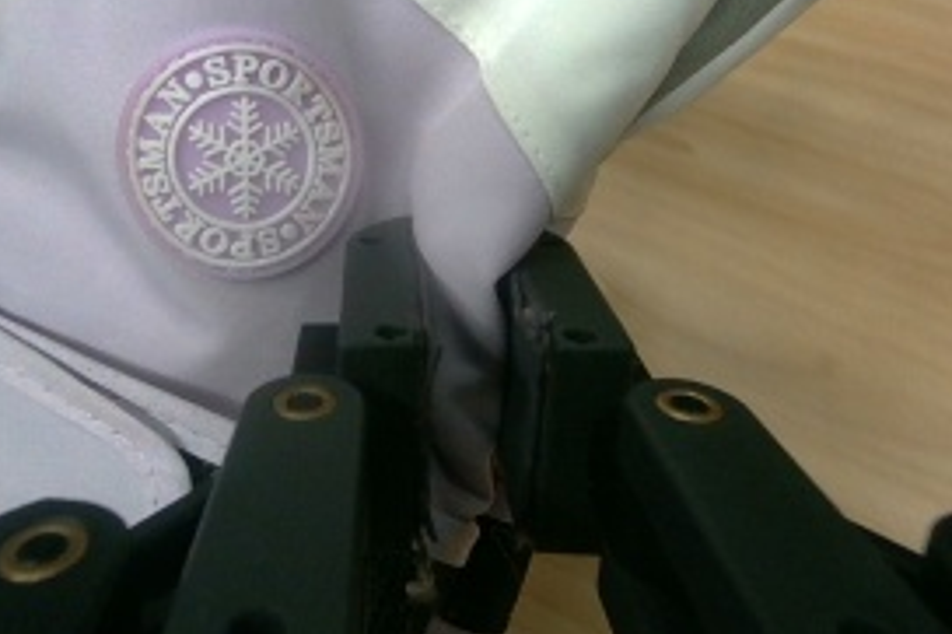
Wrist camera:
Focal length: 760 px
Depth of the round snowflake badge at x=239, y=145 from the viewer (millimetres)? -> 93 mm.
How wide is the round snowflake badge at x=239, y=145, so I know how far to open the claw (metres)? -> 0.029 m.
